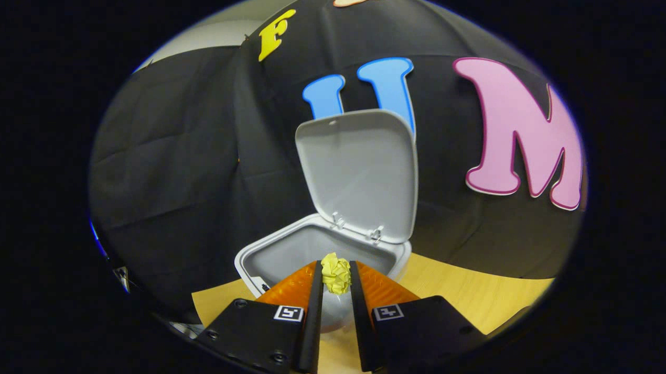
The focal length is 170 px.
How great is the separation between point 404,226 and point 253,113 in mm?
707

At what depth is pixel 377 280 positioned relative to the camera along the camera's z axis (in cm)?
9.8

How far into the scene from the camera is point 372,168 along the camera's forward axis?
20.3 cm

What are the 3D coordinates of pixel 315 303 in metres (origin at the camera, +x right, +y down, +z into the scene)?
(-0.010, 0.075, 0.074)

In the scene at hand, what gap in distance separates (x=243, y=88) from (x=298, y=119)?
0.328m

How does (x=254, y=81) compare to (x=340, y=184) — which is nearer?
(x=340, y=184)

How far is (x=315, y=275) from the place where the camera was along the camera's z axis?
0.110m

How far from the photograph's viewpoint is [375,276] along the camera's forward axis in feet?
0.340

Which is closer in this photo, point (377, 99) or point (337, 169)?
point (337, 169)

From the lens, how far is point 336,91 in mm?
352

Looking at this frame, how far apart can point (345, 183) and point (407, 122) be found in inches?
5.22

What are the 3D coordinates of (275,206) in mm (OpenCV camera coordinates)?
(-261, 98, 728)

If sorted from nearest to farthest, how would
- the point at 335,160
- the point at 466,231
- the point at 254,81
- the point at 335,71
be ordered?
the point at 335,160 < the point at 466,231 < the point at 335,71 < the point at 254,81

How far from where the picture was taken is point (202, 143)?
51.8 cm

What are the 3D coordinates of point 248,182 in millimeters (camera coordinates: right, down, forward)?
(-384, -25, 699)

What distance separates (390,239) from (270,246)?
200mm

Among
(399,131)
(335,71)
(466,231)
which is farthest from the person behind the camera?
(335,71)

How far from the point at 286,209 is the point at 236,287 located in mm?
436

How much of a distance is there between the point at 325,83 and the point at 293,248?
0.447m

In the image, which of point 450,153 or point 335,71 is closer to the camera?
point 450,153

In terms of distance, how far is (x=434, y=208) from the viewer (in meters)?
0.324

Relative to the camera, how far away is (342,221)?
0.289m

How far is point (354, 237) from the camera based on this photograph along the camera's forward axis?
0.262m
